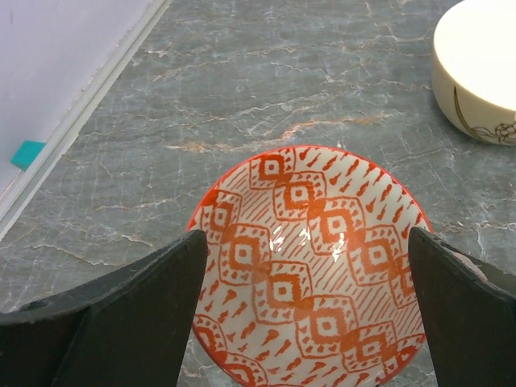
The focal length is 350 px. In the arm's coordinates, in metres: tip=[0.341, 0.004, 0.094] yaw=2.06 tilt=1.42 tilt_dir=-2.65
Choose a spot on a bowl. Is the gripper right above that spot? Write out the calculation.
Bowl: at (309, 320)
Going straight down, the gripper lands at: (313, 278)
Error right in the picture ≈ -0.003 m
Error up in the picture ≈ -0.023 m
Picture right, in the arm's axes = (cos(yaw), sin(yaw)) = (cos(2.06), sin(2.06)) = (-0.470, 0.883)
Picture up, in the arm's axes = (-sin(yaw), cos(yaw)) = (-0.883, -0.470)
Move = error right × picture right + error up × picture up = -0.003 × (-0.470, 0.883) + (-0.023) × (-0.883, -0.470) = (0.022, 0.008) m
Goal = tip + move = (0.341, 0.004) + (0.022, 0.008) = (0.363, 0.012) m
Length of the move = √(0.022² + 0.008²) = 0.023 m
Lined up (within 0.02 m)? 0.023 ≥ 0.02, so no
